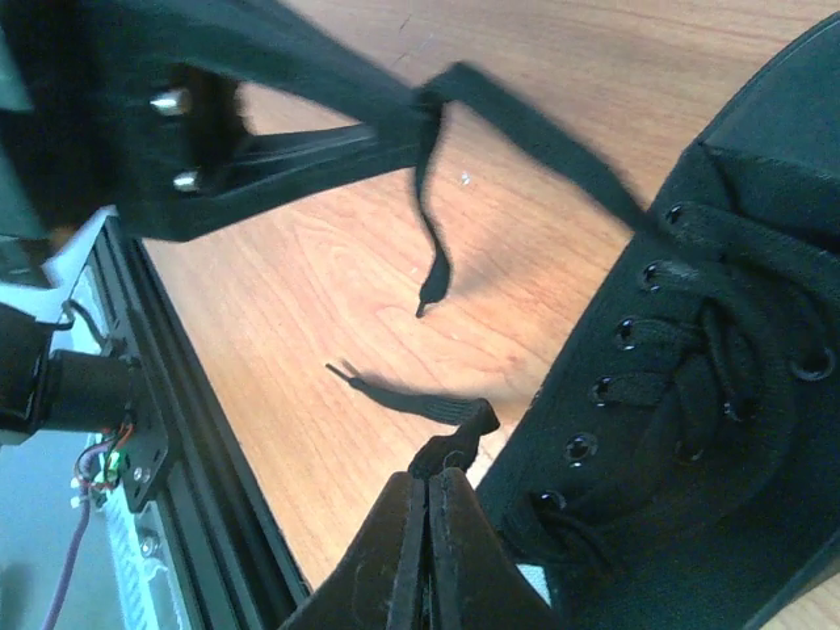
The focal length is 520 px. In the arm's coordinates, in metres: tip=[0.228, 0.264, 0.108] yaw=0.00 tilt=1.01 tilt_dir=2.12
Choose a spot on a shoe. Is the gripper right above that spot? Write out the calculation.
Shoe: pixel (663, 484)
Spot straight below the gripper: (525, 499)
Error right in the image ≈ 0.027 m
Error up in the image ≈ 0.004 m
Image right, in the arm's axes = (cos(yaw), sin(yaw)) = (cos(0.00), sin(0.00)) = (1.000, 0.000)
Image up, in the arm's axes = (-sin(yaw), cos(yaw)) = (0.000, 1.000)
Move = error right * image right + error up * image up = 0.027 * (1.000, 0.000) + 0.004 * (0.000, 1.000) = (0.027, 0.004) m
Target = tip + move = (0.228, 0.264) + (0.027, 0.004) = (0.255, 0.268) m
Length of the move = sqrt(0.027^2 + 0.004^2) = 0.027 m
Lined up (within 0.02 m)? 0.027 >= 0.02, so no
